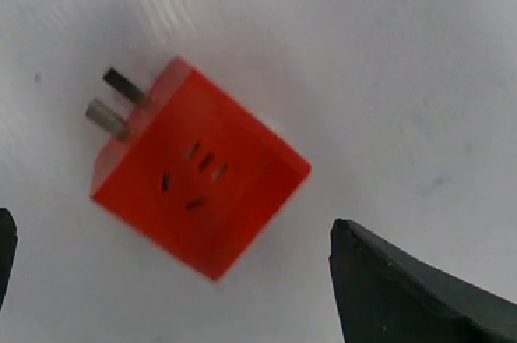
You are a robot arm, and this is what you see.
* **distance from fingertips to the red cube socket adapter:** 48 mm
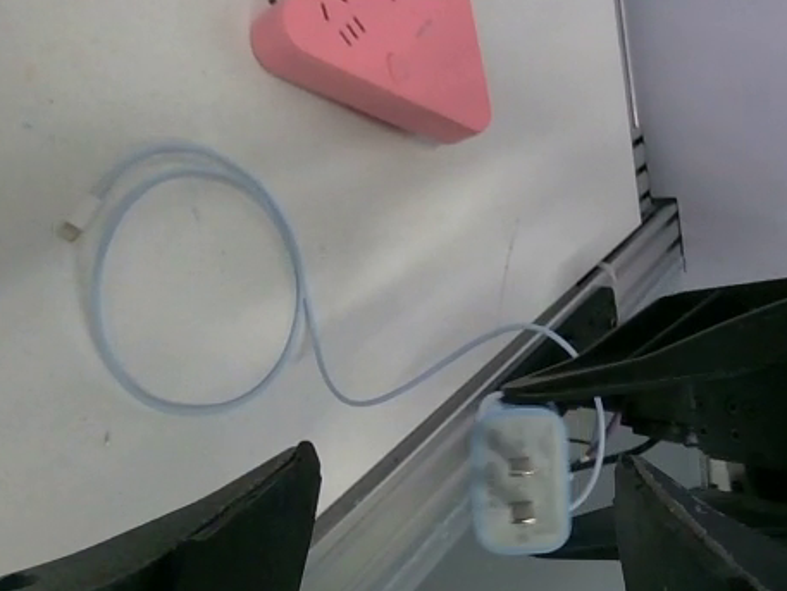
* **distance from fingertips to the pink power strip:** 275 mm
